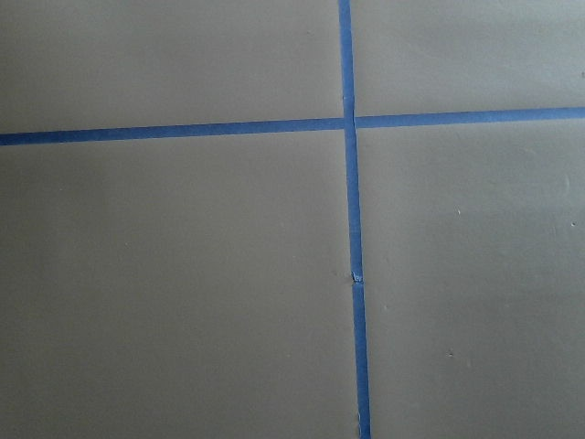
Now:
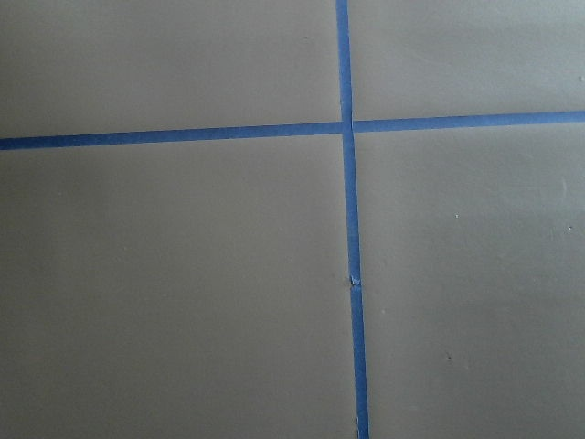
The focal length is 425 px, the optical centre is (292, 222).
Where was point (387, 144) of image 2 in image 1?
[389, 140]
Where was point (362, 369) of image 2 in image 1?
[364, 366]
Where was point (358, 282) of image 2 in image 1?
[360, 278]
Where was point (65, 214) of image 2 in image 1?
[66, 210]
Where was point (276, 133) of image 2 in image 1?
[278, 128]
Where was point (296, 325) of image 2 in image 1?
[298, 321]
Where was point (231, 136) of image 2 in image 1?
[233, 132]
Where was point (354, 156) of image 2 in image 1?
[356, 152]
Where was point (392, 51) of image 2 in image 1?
[395, 47]
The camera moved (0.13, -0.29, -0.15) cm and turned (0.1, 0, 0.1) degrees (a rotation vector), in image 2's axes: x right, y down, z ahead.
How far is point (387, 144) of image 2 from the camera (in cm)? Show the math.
Same point in image 1: (389, 140)
Lens distortion: small
Corrected for the turn = (389, 140) rotated by (-0.1, 0, -0.1) degrees = (389, 141)
Shift in y = 141 - 144 = -3 px, too small to triangulate
Estimated depth ≈ 36.5 cm
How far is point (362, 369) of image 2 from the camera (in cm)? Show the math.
Same point in image 1: (364, 366)
Lens distortion: small
Corrected for the turn = (364, 366) rotated by (-0.1, 0, -0.1) degrees = (364, 367)
Shift in x = 364 - 362 = 2 px, too small to triangulate
Estimated depth ≈ 36.6 cm
